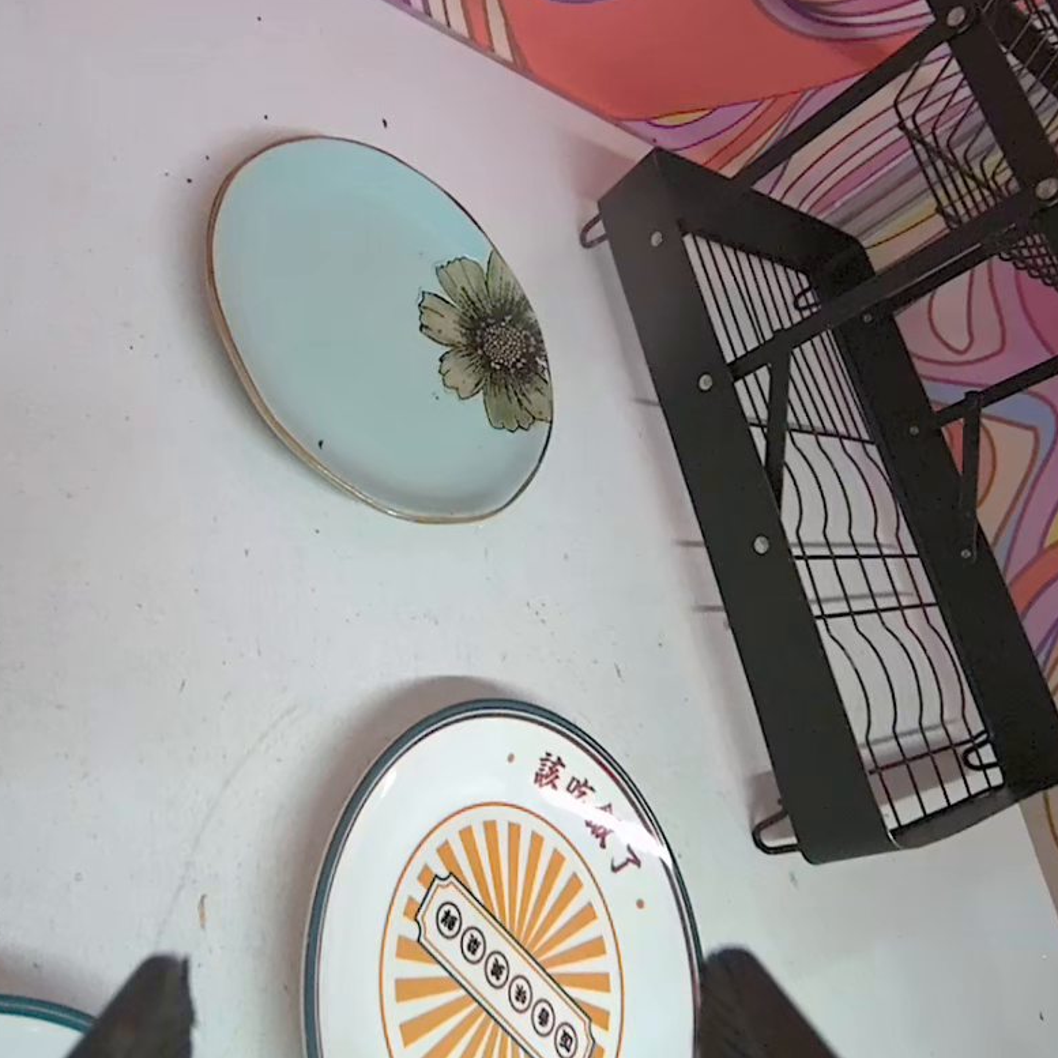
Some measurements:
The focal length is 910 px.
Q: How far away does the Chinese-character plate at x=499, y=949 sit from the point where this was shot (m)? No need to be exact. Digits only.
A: 0.37
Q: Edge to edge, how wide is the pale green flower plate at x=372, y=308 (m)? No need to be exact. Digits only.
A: 0.20
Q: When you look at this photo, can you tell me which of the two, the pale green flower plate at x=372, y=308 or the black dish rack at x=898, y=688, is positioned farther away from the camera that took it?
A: black dish rack
